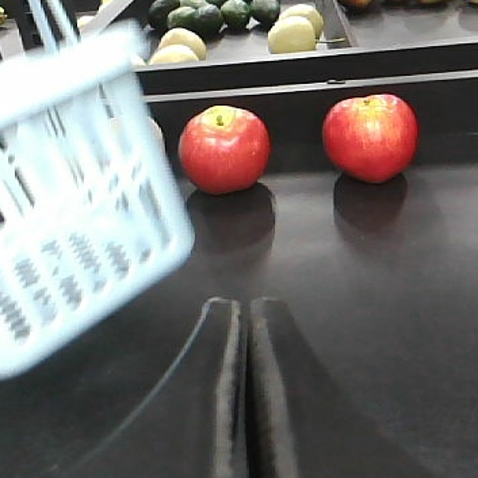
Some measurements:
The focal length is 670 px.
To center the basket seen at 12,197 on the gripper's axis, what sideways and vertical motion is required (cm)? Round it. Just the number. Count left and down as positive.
13, 7

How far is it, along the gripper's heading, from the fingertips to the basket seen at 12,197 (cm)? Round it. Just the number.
26

